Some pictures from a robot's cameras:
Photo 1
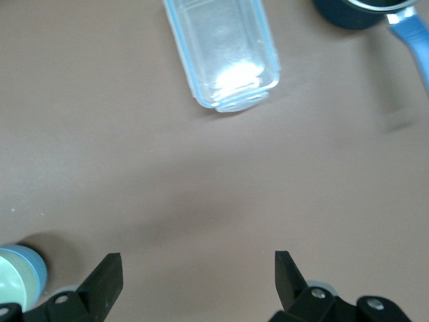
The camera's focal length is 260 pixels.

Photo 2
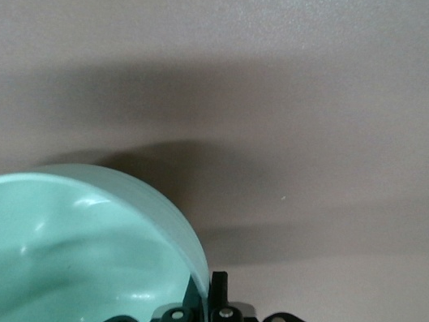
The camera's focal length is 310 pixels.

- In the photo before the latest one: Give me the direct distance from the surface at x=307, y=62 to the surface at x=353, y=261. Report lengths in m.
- 0.384 metres
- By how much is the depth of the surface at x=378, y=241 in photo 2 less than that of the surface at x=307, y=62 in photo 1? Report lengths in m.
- 0.274 metres
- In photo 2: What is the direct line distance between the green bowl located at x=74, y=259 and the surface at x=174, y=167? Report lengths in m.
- 0.082 metres
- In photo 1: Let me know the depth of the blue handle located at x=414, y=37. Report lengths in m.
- 0.365 metres
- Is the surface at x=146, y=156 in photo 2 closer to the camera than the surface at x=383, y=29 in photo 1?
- Yes
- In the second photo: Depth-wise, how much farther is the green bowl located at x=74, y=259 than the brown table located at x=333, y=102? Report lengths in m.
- 0.027 metres
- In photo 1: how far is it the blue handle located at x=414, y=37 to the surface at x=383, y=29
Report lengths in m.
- 0.095 metres
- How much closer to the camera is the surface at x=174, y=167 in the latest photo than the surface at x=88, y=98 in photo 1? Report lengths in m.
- 0.301 metres
